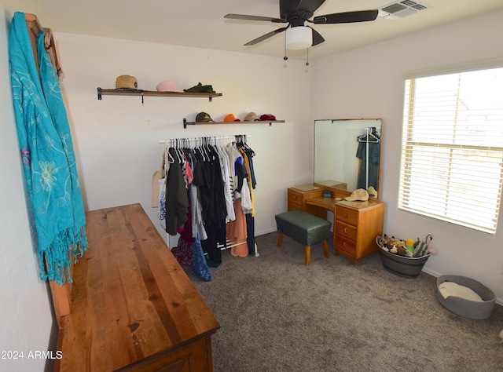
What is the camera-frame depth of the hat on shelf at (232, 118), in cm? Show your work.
Opposite edges: (223, 121), (240, 119)
Actual size across the view ~ 21.3 cm
Apparent size = sqrt((240 - 223)**2 + (121 - 119)**2) = 17 px
Focal length ~ 270 px
Depth = focal length * actual size / apparent size = 270 * 21.3 / 17 = 338.3 cm
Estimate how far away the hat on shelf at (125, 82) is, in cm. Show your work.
Opposite edges: (115, 81), (137, 82)
Actual size across the view ~ 21.4 cm
Apparent size = sqrt((137 - 115)**2 + (82 - 81)**2) = 22 px
Depth = focal length * actual size / apparent size = 270 * 21.4 / 22 = 262.6 cm
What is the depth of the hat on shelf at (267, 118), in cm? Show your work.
Opposite edges: (259, 118), (276, 118)
Actual size across the view ~ 22.5 cm
Apparent size = 276 - 259 = 17 px
Depth = focal length * actual size / apparent size = 270 * 22.5 / 17 = 357.4 cm
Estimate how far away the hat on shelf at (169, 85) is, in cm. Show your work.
Opposite edges: (156, 88), (182, 89)
Actual size across the view ~ 27.4 cm
Apparent size = sqrt((182 - 156)**2 + (89 - 88)**2) = 26 px
Depth = focal length * actual size / apparent size = 270 * 27.4 / 26 = 284.5 cm
